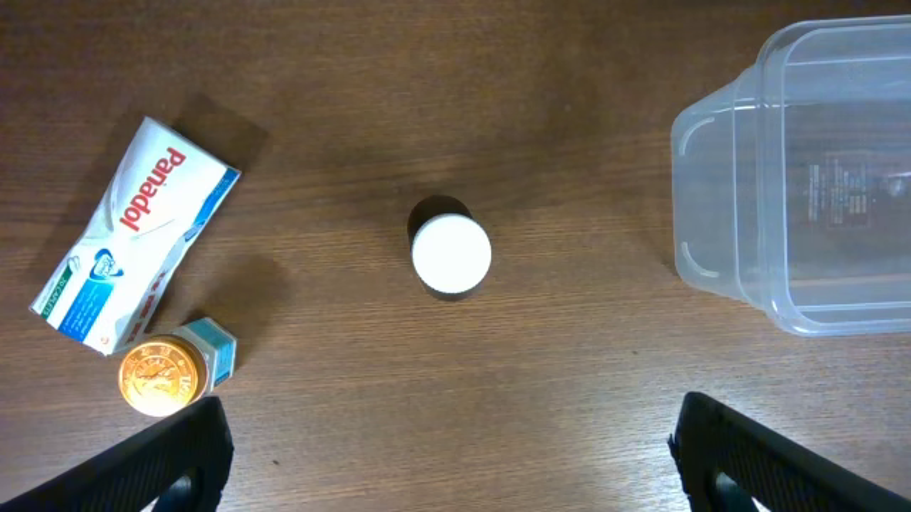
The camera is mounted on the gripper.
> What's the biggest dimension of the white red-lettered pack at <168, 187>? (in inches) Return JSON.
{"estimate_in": 4.7}
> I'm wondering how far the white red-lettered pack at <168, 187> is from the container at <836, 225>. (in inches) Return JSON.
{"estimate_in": 15.9}
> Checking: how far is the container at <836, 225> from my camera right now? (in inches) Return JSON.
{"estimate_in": 11.7}
